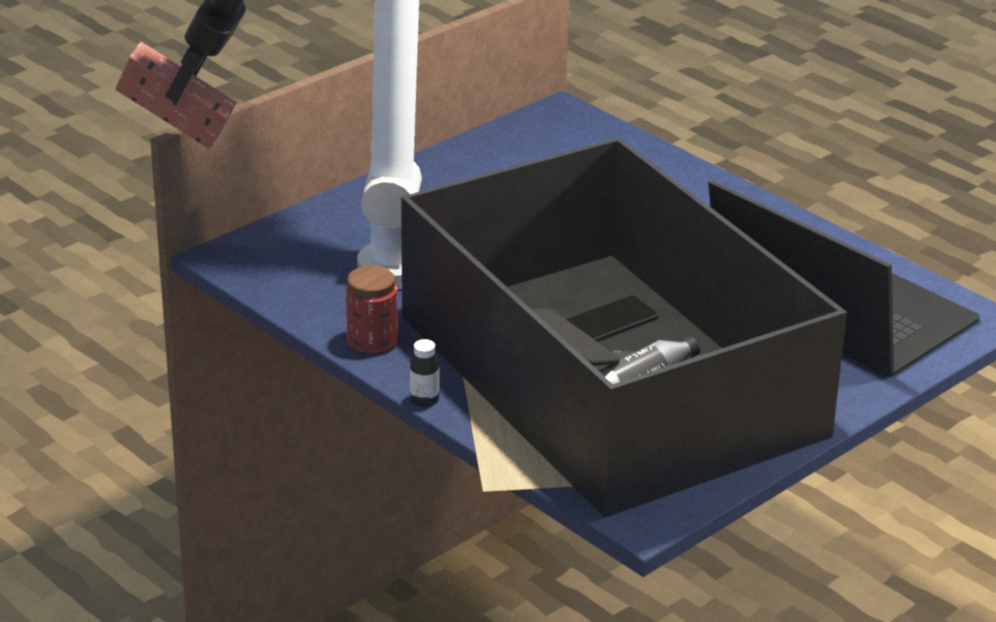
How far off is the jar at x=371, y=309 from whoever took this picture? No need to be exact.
3.6m
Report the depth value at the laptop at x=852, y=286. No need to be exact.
3.5m
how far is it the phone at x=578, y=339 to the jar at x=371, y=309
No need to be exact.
0.3m
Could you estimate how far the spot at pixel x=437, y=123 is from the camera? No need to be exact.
4.2m
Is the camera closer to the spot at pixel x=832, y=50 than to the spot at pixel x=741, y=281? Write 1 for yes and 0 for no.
0
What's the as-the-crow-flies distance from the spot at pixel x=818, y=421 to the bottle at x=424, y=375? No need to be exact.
0.6m
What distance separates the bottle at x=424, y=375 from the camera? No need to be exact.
3.5m
